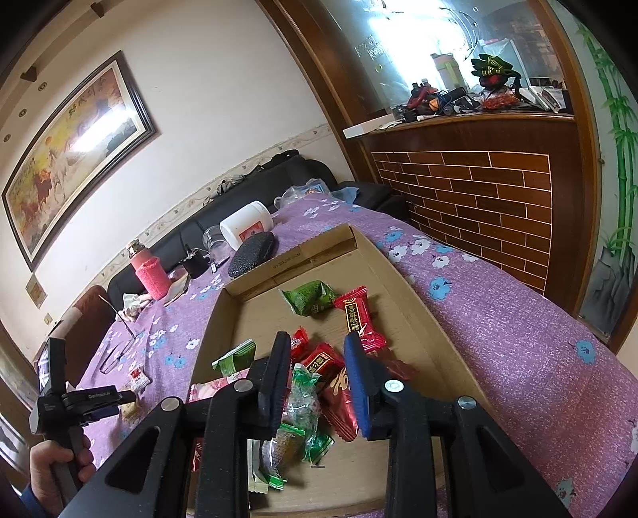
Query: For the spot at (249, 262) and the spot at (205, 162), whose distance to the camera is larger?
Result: the spot at (205, 162)
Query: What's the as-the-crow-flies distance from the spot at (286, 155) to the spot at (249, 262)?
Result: roughly 55.2 inches
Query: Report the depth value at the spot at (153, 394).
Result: roughly 10.1 inches
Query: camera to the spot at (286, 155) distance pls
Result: roughly 60.6 inches
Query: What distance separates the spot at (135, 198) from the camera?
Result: roughly 55.0 inches
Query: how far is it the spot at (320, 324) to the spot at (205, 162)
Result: roughly 67.2 inches
